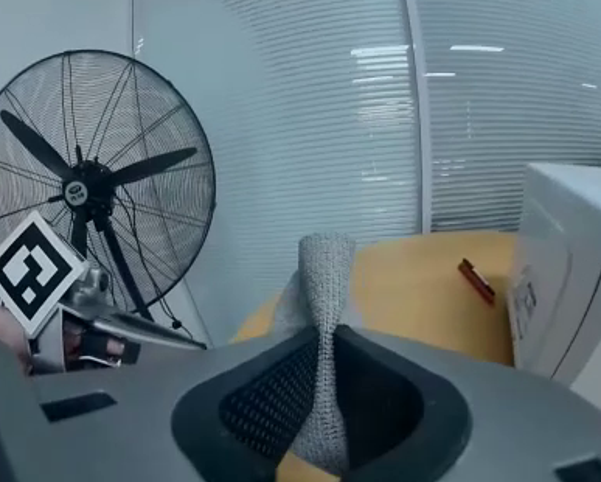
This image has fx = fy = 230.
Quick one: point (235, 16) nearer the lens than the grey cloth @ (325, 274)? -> No.
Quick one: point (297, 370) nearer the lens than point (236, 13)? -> Yes.
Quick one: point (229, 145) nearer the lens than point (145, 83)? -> No.
